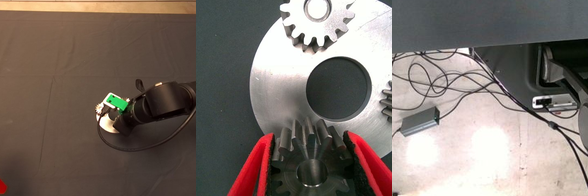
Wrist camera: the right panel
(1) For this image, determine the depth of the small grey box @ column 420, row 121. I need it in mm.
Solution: 1407
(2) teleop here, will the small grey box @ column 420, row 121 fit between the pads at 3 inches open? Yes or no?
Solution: No.
